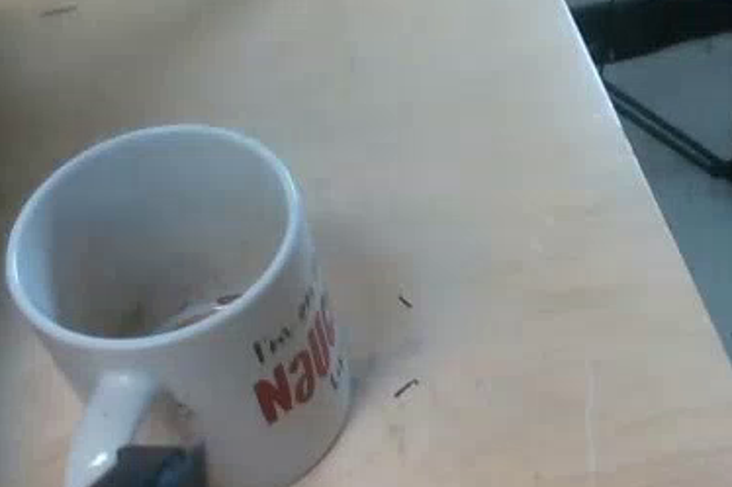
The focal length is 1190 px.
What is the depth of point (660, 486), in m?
0.377
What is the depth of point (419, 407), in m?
0.400
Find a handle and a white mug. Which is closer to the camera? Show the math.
Handle: pixel (122, 398), depth: about 31.3 cm
White mug: pixel (167, 278), depth: about 39.8 cm
Compare the depths: 31.3 < 39.8
Answer: handle
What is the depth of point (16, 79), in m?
0.518
